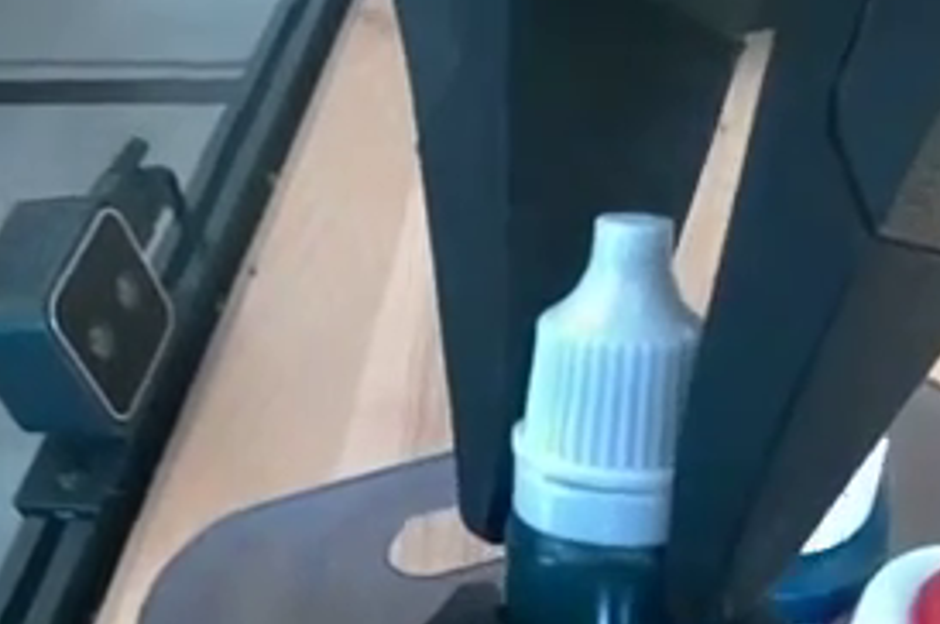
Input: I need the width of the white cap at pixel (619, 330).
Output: 0.5 in
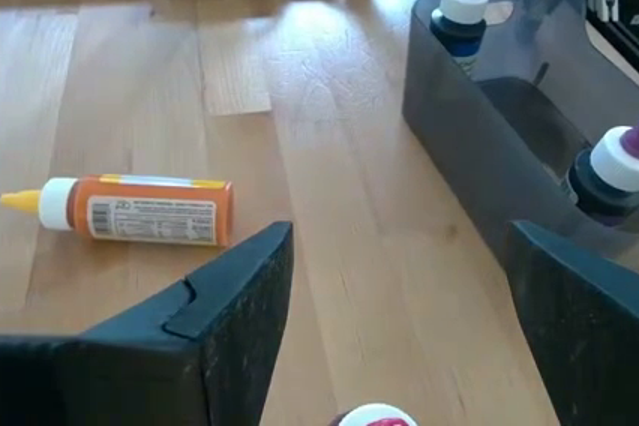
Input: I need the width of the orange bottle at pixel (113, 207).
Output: 1.3 in
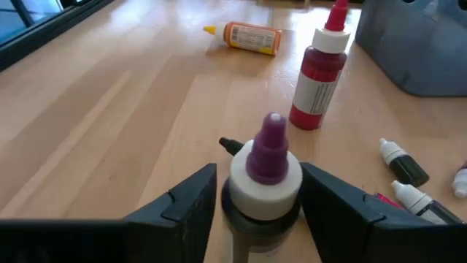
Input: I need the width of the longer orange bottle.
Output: 1.4 in
